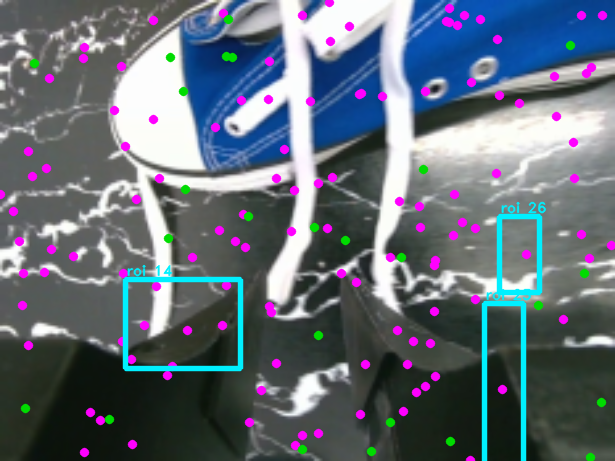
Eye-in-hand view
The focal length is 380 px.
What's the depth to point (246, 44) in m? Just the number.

0.155

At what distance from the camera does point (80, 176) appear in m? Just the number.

0.237

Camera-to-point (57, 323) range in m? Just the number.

0.252

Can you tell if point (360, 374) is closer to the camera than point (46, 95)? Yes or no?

Yes.

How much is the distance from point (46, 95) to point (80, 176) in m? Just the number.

0.059

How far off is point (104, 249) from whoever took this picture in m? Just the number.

0.236

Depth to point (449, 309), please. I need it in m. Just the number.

0.179

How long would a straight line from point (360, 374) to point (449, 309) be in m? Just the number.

0.098

